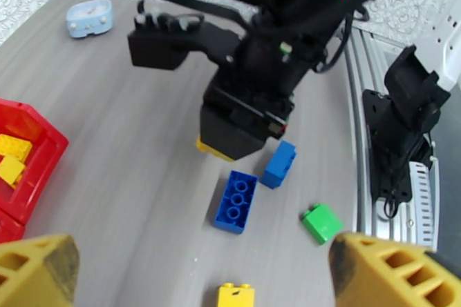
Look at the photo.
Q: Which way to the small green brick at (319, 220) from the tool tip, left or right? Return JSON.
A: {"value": "right"}
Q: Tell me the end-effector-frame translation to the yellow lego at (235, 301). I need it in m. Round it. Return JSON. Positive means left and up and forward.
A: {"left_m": -0.03, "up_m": -0.16, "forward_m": 0.06}
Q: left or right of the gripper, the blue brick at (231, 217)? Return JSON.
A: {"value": "right"}
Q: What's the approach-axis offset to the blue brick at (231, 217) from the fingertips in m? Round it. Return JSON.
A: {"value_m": 0.15}
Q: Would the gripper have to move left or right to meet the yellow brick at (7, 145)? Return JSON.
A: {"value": "left"}
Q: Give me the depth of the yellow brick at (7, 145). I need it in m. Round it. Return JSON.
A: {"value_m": 0.33}
